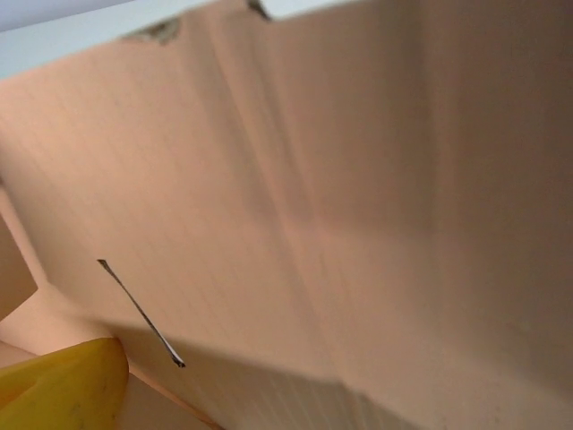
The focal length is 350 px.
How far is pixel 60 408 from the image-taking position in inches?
2.79

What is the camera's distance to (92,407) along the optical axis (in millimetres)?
81

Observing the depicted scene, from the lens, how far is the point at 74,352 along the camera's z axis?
0.082 meters

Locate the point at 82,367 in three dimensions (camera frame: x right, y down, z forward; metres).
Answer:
(-0.047, 0.035, 0.079)

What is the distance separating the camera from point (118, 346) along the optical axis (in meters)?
0.093

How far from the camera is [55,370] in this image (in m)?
0.075

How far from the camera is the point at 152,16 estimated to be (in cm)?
40.8

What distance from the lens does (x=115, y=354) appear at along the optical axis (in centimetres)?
9.1

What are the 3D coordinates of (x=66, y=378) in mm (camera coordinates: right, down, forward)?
(-47, 35, 74)

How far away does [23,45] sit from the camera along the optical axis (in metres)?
0.477

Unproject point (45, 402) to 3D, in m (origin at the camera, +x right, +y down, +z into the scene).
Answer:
(-0.047, 0.037, 0.067)

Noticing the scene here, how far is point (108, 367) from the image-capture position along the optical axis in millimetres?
88
